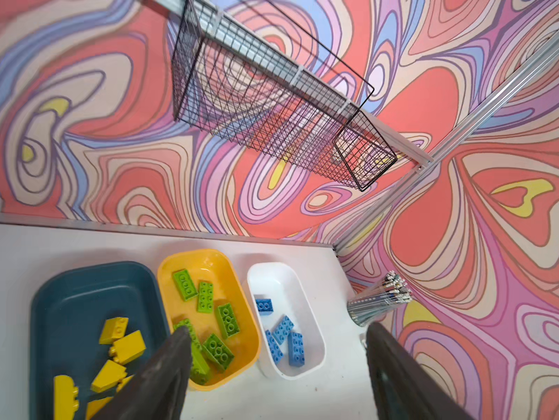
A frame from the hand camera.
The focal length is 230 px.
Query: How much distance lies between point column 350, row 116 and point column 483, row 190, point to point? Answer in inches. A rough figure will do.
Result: 18 in
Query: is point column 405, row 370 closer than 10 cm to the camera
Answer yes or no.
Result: yes
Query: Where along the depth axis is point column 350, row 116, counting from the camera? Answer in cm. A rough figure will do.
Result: 51 cm
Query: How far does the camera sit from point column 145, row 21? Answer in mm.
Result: 332 mm
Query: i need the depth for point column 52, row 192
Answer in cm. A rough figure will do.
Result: 45 cm
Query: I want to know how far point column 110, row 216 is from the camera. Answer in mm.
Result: 534 mm
